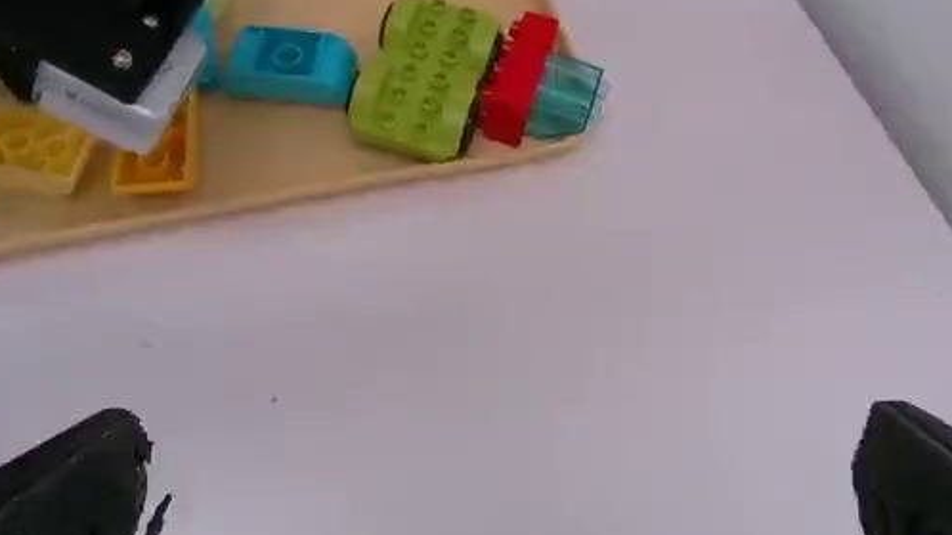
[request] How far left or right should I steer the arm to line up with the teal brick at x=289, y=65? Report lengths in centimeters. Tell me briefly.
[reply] It comes to 10.6 centimetres to the left.
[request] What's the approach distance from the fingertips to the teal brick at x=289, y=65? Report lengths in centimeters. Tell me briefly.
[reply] About 28.3 centimetres.
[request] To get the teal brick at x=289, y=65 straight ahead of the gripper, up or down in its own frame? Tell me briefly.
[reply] You'd move down.
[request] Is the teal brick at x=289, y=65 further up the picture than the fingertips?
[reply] Yes.
